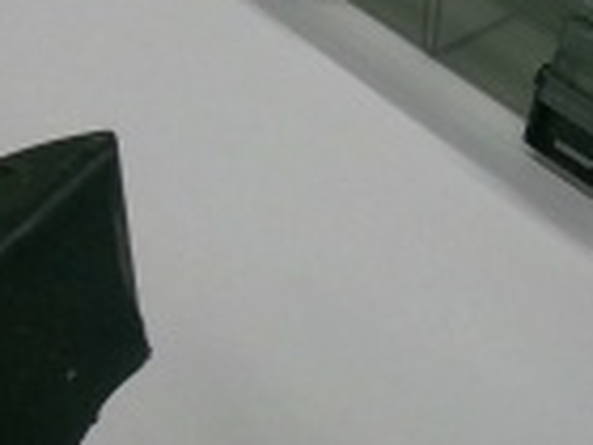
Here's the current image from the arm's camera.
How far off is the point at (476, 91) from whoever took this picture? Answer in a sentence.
The camera's distance to the point at (476, 91) comes out to 256 mm.

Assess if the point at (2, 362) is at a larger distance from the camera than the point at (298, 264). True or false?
false

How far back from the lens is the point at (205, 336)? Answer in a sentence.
Judging by eye, the point at (205, 336) is 202 mm from the camera.

